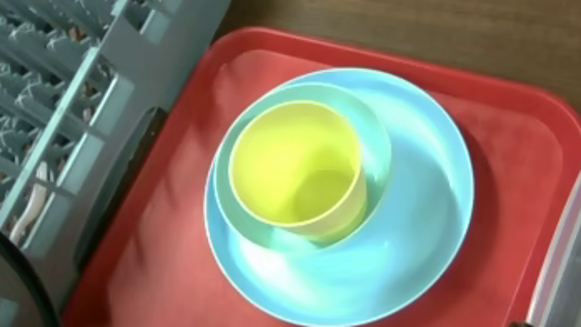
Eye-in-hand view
Now find how far point (335,100) is from point (160,312).
(1) 2 in (2) 15 in (3) 4 in (4) 8 in
4
Which is nearer to the camera, would you say: point (160,312) or point (208,19)?
(1) point (160,312) (2) point (208,19)
1
Please verify whether the lens is less than 8.6 in from point (335,100).
(1) Yes (2) No
2
Point (515,67) — depth?
(1) 10 in (2) 15 in
2
Any idea how far point (515,67) is from point (423,40)?
(1) 6 in (2) 3 in
2
How far away does point (14,52) sit from the point where this was shot?
(1) 12 in (2) 20 in (3) 7 in
2
Can you estimate how far point (14,52) is from point (208,19)?
(1) 8 in (2) 16 in (3) 4 in (4) 32 in
1
